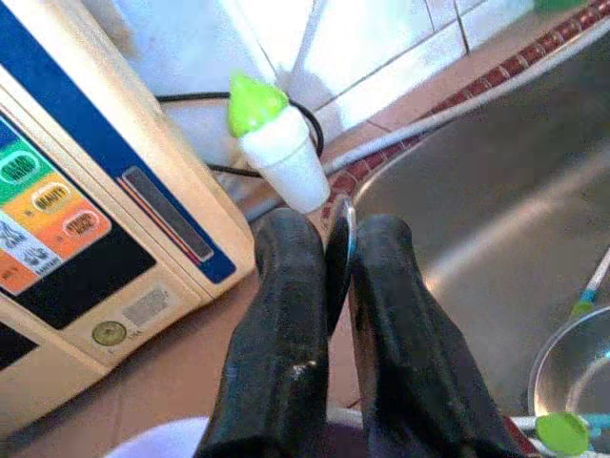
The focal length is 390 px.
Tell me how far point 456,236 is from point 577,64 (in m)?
0.180

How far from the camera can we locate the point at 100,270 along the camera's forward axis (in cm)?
21.7

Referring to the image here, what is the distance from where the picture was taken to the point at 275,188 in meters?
0.303

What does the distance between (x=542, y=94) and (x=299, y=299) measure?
363mm

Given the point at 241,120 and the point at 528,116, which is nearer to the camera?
the point at 241,120

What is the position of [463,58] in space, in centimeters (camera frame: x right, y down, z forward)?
(16.4, -17.8, 39.8)

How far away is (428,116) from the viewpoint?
338 mm

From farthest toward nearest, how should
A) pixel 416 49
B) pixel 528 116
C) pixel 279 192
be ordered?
pixel 416 49 > pixel 528 116 > pixel 279 192

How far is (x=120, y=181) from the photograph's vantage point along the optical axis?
0.202 metres

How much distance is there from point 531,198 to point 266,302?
383mm

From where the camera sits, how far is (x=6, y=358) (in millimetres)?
222

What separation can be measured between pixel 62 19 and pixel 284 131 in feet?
0.461

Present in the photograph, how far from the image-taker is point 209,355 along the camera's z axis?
0.803 ft

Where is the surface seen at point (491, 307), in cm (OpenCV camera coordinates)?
(16.0, 6.8, 32.9)

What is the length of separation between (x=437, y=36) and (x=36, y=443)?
1.590ft

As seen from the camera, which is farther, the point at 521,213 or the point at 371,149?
the point at 521,213

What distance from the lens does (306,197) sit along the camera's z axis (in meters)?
0.305

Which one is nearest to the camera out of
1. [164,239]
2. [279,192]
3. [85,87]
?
[85,87]

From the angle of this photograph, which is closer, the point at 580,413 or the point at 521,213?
the point at 580,413

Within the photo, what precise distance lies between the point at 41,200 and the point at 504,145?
1.163 feet

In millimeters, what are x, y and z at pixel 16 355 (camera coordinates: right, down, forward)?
(-169, 74, 223)

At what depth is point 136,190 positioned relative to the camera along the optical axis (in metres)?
0.206

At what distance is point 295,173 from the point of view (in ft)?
0.957
